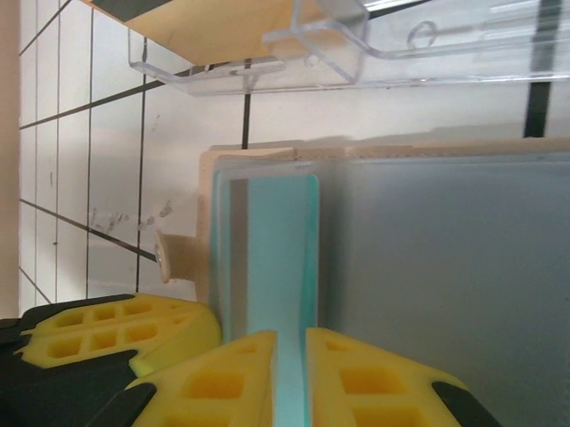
What distance is the spot at pixel (67, 101) from the camera at? Tell me briefly.
Answer:
Estimated at 32.5 cm.
Are the camera and the spot at pixel (224, 279) more than 30 cm apart? Reply YES or NO.
Answer:
NO
How much is the distance from the spot at pixel (502, 323) to the spot at pixel (224, 279)? Tell me briefly.
Answer:
approx 9.4 cm
What's the depth of the spot at pixel (351, 97) in this frame? Tell me briefly.
Answer:
10.9 cm, roughly.
which one closer to camera, the spot at pixel (214, 38) or the spot at pixel (502, 323)? Answer in a sentence.
Answer:
Pretty sure it's the spot at pixel (502, 323).
